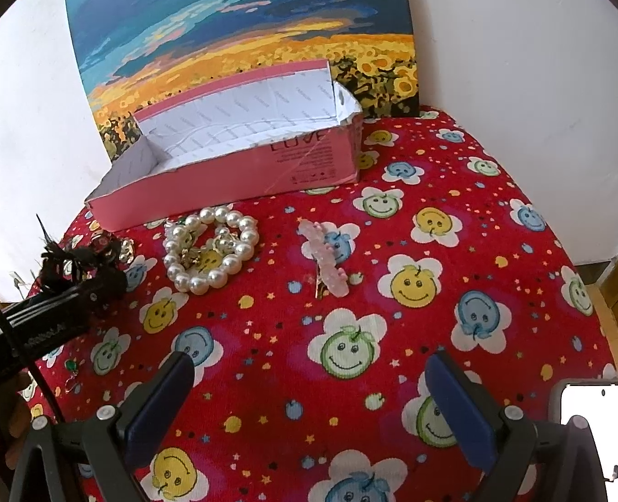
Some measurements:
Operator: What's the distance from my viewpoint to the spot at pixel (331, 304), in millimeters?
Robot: approximately 152 mm
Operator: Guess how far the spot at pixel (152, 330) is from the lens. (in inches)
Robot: approximately 6.2 in
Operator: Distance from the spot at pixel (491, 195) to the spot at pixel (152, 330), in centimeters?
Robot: approximately 27.3 cm
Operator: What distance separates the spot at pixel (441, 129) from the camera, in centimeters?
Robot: approximately 28.8 cm
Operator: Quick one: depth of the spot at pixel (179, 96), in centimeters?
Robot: approximately 29.8 cm
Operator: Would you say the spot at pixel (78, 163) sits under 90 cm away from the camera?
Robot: yes
